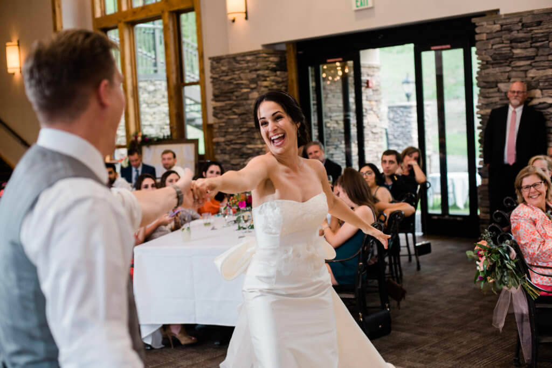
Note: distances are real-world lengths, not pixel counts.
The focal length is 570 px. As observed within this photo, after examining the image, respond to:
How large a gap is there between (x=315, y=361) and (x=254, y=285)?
17.3 inches

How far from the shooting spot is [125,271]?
1.06 metres

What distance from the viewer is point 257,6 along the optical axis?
29.2 ft

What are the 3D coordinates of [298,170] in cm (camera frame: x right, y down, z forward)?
(11, -7, 275)

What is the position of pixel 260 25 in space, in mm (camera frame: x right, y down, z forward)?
(-239, -2478, 8930)

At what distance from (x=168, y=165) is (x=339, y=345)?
237 inches

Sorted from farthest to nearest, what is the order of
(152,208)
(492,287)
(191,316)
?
1. (191,316)
2. (492,287)
3. (152,208)

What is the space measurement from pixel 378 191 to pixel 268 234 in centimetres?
320

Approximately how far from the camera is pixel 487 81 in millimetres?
7090

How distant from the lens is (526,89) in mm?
6766

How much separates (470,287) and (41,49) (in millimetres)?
5307

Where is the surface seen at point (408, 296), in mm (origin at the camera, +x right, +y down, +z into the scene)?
(1274, 1087, 5527)

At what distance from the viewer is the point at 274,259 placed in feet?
8.56

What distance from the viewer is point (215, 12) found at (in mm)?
9531

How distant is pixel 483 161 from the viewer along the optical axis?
7172mm

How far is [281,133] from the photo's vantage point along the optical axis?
266 cm

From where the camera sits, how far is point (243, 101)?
29.8 feet

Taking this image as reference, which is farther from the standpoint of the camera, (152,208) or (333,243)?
(333,243)

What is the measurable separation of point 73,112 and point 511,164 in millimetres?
6606

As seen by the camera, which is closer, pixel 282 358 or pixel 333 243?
pixel 282 358

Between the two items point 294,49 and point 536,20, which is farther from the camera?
point 294,49

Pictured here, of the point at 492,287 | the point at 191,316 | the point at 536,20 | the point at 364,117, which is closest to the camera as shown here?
the point at 492,287

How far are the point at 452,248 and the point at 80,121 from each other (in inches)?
276
